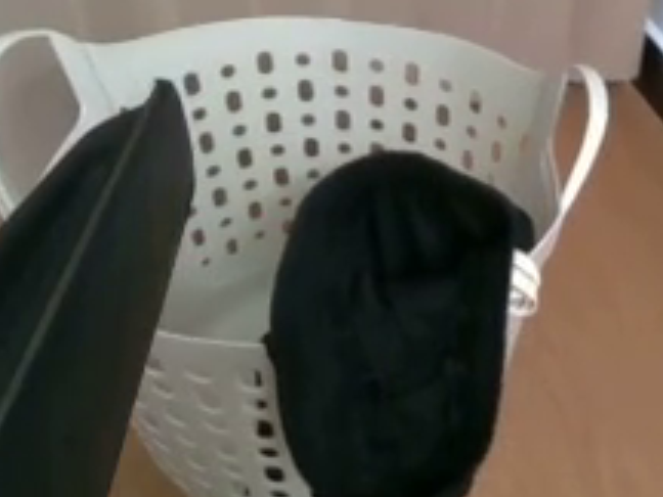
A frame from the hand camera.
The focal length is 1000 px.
Of the point at <240, 323> and the point at <639, 151>, the one nearer the lens is the point at <240, 323>.
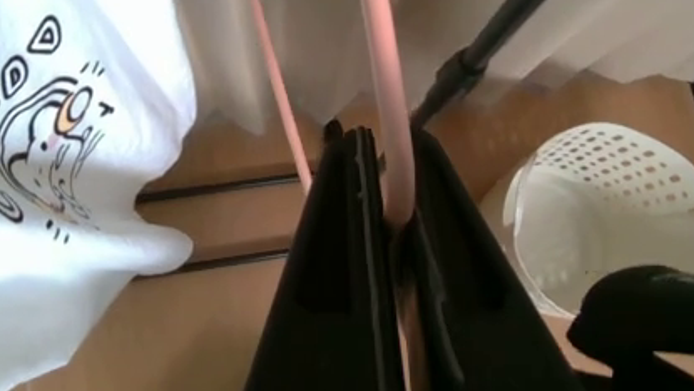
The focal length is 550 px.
Of the point at <20, 341> and the point at <233, 191>, the one nearer the lens is the point at <20, 341>.
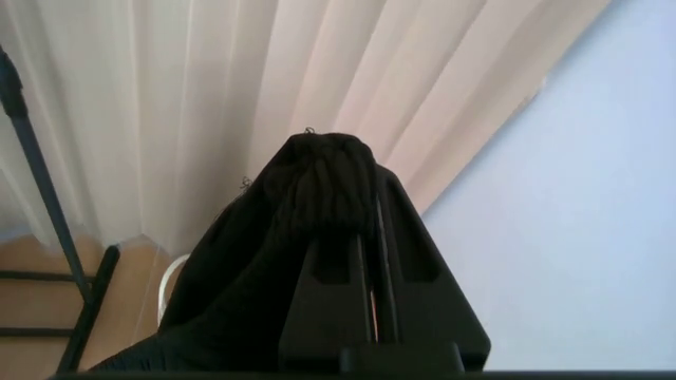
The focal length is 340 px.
Of the point at <622, 323> and the point at <402, 107>, the one nearer the lens is the point at <622, 323>.
